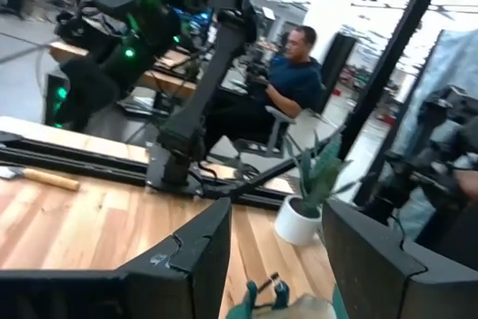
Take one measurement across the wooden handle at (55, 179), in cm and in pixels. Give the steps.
Physical span: about 9.9 cm
Endpoints: (24, 172), (79, 186)
Span in pixels = sqrt((79 - 24)^2 + (186 - 172)^2) = 57 px
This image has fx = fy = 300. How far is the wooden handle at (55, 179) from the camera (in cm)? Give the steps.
Depth = focal length * physical span / span in pixels = 300 * 9.9 / 57 = 52.1 cm
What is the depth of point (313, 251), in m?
0.671
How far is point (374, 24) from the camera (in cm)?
398.1
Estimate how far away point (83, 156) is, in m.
0.638
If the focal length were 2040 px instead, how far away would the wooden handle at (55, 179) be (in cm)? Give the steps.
Depth = focal length * physical span / span in pixels = 2040 * 9.9 / 57 = 354.3 cm
